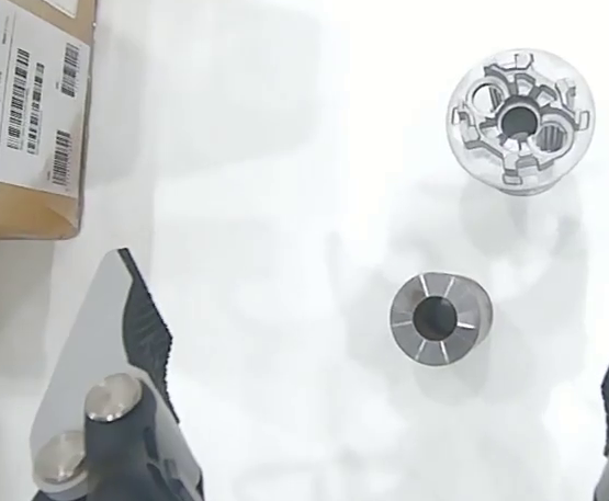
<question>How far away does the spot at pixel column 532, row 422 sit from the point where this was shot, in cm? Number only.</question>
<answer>24.0</answer>
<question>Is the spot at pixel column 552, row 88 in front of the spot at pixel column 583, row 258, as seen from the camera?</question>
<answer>yes</answer>
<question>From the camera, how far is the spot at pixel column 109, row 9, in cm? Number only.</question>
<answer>36.7</answer>
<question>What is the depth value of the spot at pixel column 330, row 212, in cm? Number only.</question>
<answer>29.1</answer>
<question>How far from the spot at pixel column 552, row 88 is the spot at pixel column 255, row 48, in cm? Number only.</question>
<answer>18.9</answer>
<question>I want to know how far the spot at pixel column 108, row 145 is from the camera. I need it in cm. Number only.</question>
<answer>36.1</answer>
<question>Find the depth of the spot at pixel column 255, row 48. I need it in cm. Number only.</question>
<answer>31.6</answer>
